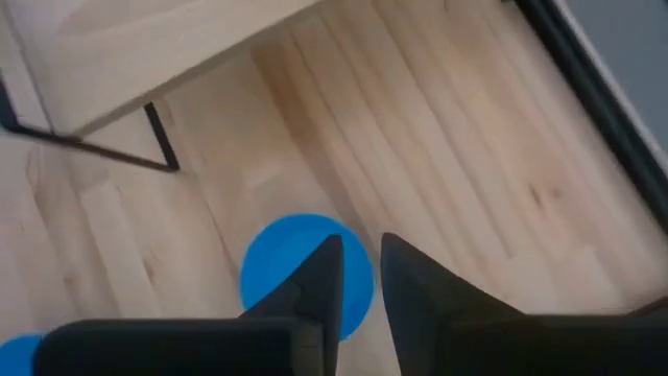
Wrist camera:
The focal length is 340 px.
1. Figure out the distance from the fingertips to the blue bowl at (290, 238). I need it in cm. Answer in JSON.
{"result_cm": 24.6}
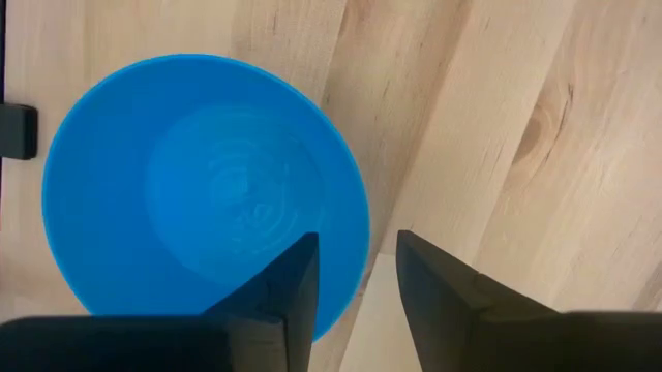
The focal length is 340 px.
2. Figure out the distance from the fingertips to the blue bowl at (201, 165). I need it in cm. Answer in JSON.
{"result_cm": 9.4}
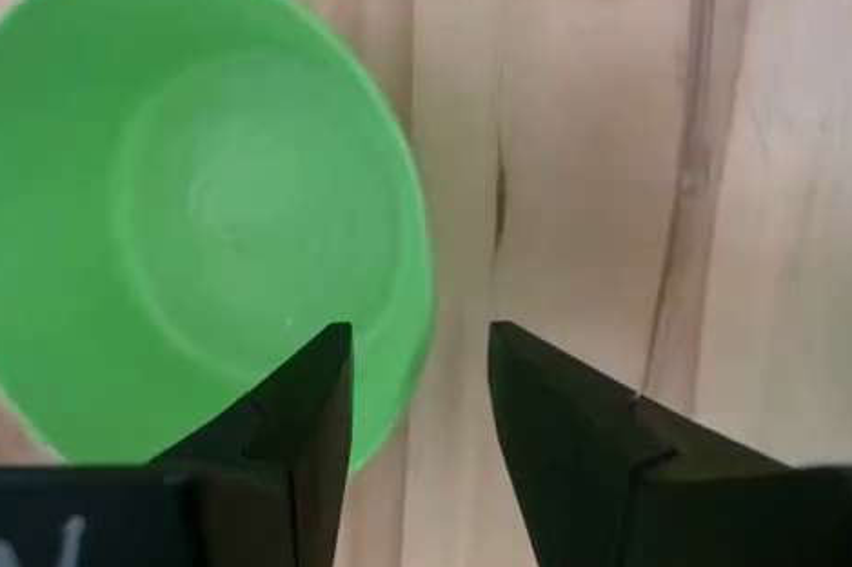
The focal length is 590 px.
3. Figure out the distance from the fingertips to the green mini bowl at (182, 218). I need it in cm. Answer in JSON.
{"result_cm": 8.9}
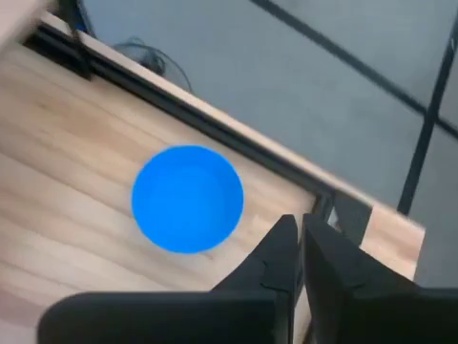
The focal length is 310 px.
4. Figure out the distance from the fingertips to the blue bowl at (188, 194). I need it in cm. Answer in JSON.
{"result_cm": 28.6}
